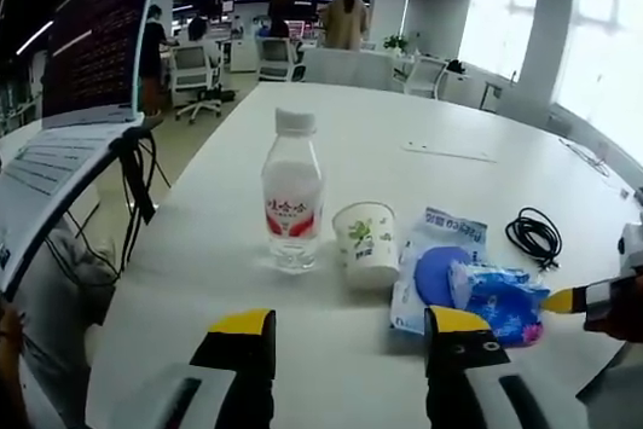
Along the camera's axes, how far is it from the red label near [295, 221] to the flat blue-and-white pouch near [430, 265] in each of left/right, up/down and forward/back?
Right: 14.2 centimetres, down: 5.9 centimetres and forward: 7.1 centimetres.
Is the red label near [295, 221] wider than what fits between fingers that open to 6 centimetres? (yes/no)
No.
